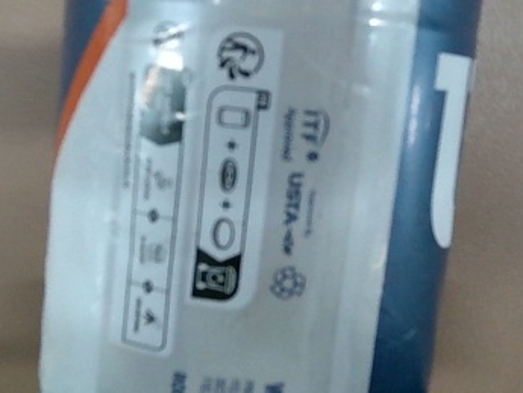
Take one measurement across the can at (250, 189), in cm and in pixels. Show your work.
Real span ≈ 6.1 cm
Endpoints: (53, 176), (454, 203)
Span in the image = √((454 - 53)² + (203 - 176)²) = 402 px
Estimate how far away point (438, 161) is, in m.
0.09
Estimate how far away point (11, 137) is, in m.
0.19
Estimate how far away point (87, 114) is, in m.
0.08
